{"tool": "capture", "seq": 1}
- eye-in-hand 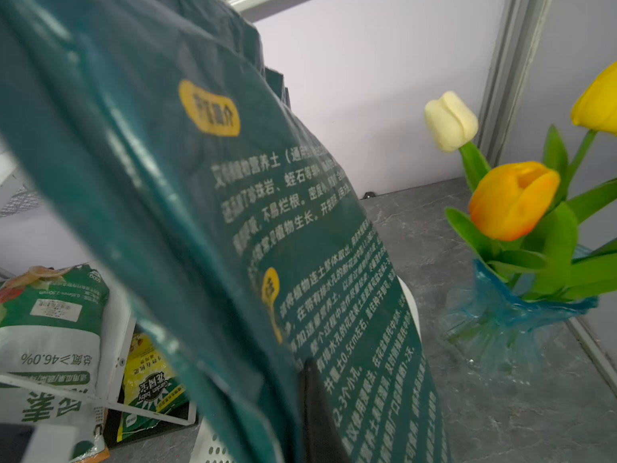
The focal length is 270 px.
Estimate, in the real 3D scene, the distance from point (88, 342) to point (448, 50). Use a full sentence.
Measured in 3D, the distance from point (88, 342) to point (448, 50) is 0.605 m.
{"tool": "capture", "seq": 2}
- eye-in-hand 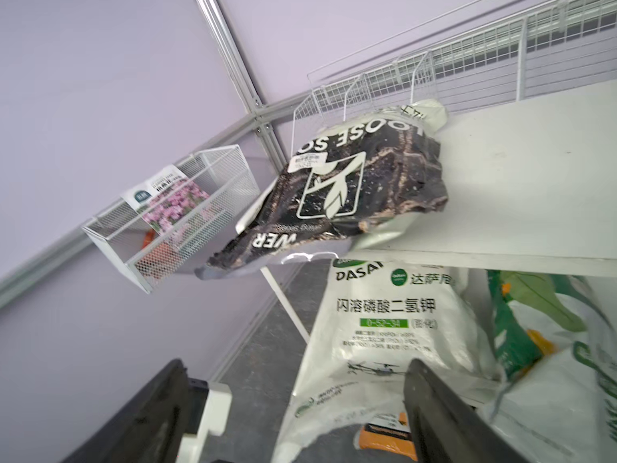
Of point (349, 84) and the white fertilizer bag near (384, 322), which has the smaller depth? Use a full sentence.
Looking at point (349, 84) and the white fertilizer bag near (384, 322), the camera sits closer to the white fertilizer bag near (384, 322).
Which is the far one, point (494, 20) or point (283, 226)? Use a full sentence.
Comparing how far point (494, 20) and point (283, 226) are from the camera, the farther is point (494, 20).
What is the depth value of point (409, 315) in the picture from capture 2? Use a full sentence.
The camera is separated from point (409, 315) in the picture from capture 2 by 0.280 m.
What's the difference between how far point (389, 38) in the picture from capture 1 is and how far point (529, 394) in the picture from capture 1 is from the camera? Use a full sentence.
Taking point (529, 394) in the picture from capture 1 as the reference, point (389, 38) in the picture from capture 1 is farther away by 0.066 m.
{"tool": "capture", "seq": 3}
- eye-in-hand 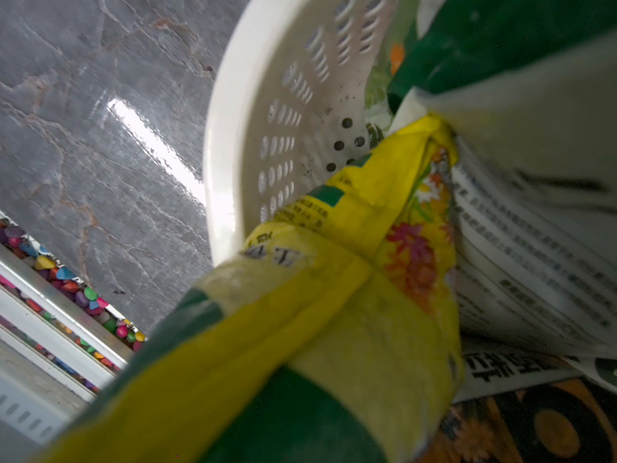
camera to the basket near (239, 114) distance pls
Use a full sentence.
The distance from the camera to the basket near (239, 114) comes out to 0.070 m.
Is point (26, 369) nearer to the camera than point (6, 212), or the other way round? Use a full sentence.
For point (6, 212) versus point (26, 369), closer to the camera is point (6, 212).
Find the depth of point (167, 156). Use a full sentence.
The camera sees point (167, 156) at a depth of 0.152 m.
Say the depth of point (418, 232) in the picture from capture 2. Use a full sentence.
The estimated depth of point (418, 232) in the picture from capture 2 from the camera is 0.190 m.
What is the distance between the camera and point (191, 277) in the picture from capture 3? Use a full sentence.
Seen from the camera, point (191, 277) in the picture from capture 3 lies at a depth of 0.180 m.
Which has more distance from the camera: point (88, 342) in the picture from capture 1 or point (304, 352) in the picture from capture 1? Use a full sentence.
Between point (304, 352) in the picture from capture 1 and point (88, 342) in the picture from capture 1, the more distant from the lens is point (88, 342) in the picture from capture 1.
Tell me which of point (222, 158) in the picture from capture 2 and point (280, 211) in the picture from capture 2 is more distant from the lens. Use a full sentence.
Of point (222, 158) in the picture from capture 2 and point (280, 211) in the picture from capture 2, the more distant from the viewpoint is point (222, 158) in the picture from capture 2.
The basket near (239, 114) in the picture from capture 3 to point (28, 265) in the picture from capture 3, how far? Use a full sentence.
Measured in 3D, the distance from the basket near (239, 114) in the picture from capture 3 to point (28, 265) in the picture from capture 3 is 0.224 m.
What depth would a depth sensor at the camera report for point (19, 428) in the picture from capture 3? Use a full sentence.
Point (19, 428) in the picture from capture 3 is at a depth of 0.220 m.
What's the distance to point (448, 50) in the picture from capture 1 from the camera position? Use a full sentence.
The distance from the camera to point (448, 50) in the picture from capture 1 comes out to 0.427 m.
